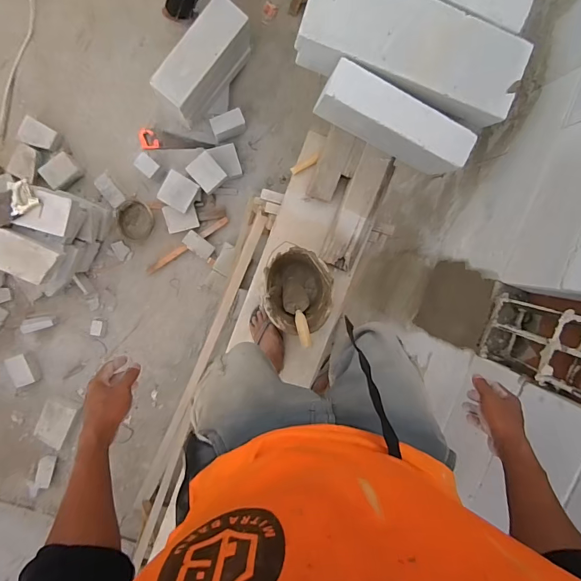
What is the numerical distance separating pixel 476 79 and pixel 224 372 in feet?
3.275

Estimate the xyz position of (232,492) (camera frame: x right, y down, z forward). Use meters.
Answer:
(-0.047, 0.166, 0.319)

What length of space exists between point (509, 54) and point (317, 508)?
1.203 metres

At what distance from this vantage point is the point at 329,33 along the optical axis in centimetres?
99.1

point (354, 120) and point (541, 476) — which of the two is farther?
point (354, 120)

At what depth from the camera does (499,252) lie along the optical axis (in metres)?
1.124

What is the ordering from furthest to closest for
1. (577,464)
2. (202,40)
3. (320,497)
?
1. (202,40)
2. (577,464)
3. (320,497)

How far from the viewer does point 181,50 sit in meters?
2.146

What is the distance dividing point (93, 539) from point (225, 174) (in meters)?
2.425

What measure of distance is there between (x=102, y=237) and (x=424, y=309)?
84.52 inches

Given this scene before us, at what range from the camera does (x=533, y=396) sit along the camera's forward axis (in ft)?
2.740

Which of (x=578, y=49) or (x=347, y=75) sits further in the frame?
(x=578, y=49)

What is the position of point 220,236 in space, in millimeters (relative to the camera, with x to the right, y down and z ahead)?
(-495, -382, 2749)

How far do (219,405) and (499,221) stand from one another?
39.13 inches

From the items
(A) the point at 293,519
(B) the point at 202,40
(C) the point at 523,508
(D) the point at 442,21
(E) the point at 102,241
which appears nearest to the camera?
(A) the point at 293,519

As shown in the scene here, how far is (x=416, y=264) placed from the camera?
1.603 meters

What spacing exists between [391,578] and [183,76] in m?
2.469

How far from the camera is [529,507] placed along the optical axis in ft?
1.571

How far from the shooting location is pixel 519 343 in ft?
3.585

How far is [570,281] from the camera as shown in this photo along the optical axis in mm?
855

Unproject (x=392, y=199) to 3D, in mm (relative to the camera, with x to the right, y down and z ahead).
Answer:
(582, -515, 2208)

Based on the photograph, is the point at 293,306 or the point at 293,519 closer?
the point at 293,519

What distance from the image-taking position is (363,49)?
1003mm
